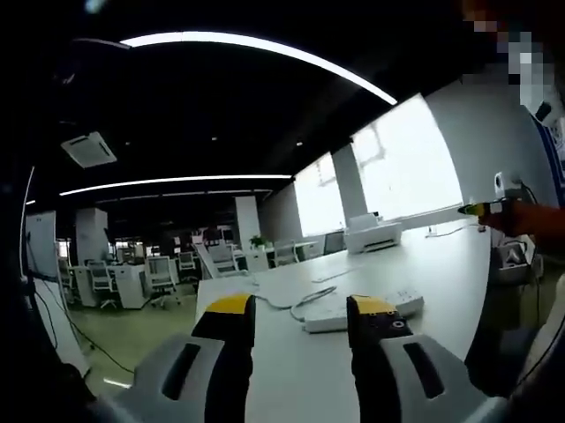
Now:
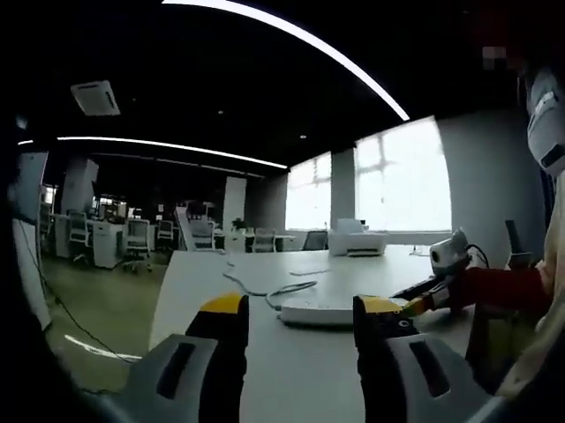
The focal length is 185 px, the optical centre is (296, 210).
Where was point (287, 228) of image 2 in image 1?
[304, 235]
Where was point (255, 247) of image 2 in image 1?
[277, 260]
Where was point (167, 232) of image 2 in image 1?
[188, 263]
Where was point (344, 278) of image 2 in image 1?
[365, 276]
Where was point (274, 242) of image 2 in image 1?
[294, 252]
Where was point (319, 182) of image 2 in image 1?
[325, 184]
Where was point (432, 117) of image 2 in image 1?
[418, 95]
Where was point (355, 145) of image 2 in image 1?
[351, 140]
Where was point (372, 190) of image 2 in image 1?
[378, 181]
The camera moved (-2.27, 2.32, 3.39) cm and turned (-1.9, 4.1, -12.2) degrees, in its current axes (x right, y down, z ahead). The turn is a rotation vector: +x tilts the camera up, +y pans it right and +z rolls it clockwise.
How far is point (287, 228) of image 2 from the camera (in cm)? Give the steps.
Same point in image 1: (304, 235)
Lens distortion: small
Without the rotation = (304, 235) rotated by (1.9, -4.1, 12.2) degrees = (286, 229)
Shift in x = 286 - 287 = -1 px, too small to triangulate
Depth ~ 513.8 cm
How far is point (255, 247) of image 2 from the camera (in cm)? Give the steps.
Same point in image 1: (277, 260)
Lens distortion: small
Without the rotation = (277, 260) rotated by (1.9, -4.1, 12.2) degrees = (254, 248)
Shift in x = 254 - 255 = -1 px, too small to triangulate
Depth ~ 334.0 cm
